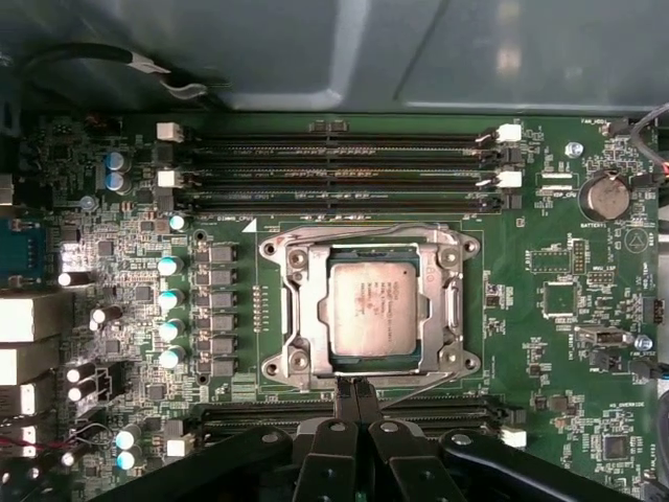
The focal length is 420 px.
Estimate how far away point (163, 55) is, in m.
0.150
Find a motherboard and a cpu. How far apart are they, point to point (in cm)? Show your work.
Motherboard: pixel (585, 282), depth ~ 20.4 cm
Cpu: pixel (375, 313), depth ~ 19.0 cm
Offset across the image ~ 10.7 cm
Depth offset = 20.4 - 19.0 = 1.4 cm
Total distance = sqrt(offset across the image**2 + depth offset**2) = sqrt(10.7**2 + 1.4**2) = 10.8 cm
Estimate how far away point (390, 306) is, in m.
0.191
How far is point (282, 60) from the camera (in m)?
0.155
